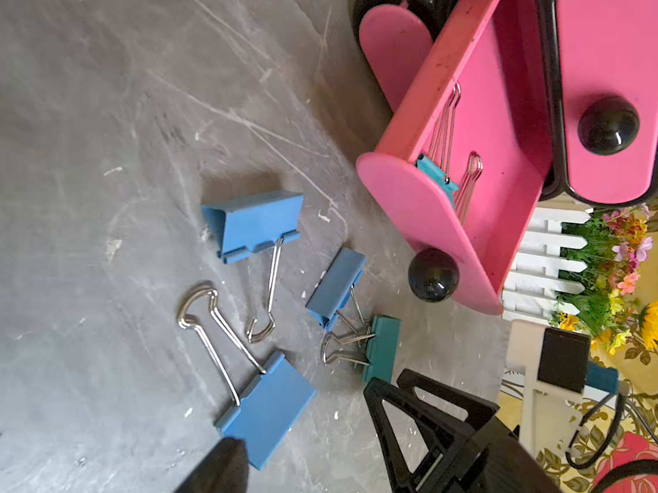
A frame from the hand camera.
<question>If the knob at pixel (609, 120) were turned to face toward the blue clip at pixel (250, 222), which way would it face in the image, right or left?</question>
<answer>left</answer>
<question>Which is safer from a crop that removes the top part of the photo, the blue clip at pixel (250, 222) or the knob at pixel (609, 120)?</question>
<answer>the blue clip</answer>
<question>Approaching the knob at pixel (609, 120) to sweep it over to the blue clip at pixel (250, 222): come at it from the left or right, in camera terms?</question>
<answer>right</answer>
